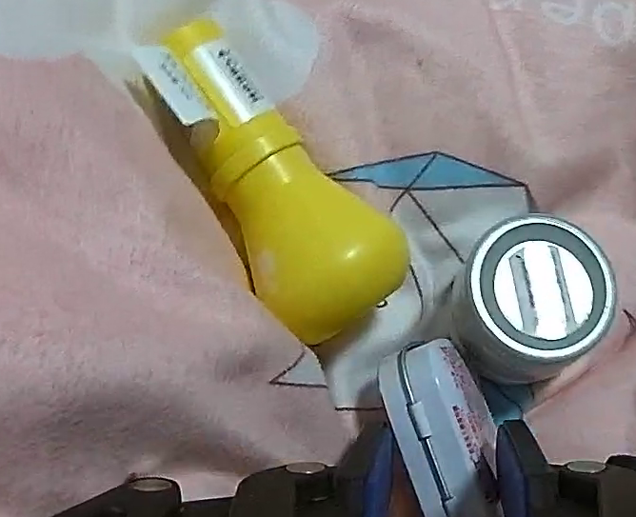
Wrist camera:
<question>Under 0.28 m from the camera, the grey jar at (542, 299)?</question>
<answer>yes</answer>
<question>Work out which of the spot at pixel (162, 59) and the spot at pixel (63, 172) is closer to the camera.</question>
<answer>the spot at pixel (63, 172)</answer>
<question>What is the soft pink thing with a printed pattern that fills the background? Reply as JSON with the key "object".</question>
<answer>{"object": "blanket"}</answer>
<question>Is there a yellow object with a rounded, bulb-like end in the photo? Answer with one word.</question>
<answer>Yes</answer>
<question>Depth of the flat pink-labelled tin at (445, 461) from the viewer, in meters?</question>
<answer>0.137 m</answer>
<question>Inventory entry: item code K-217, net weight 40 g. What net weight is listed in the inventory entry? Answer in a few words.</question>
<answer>40 g</answer>
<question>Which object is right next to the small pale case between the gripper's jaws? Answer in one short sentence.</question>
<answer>A silver cylinder is right next to the case.</answer>
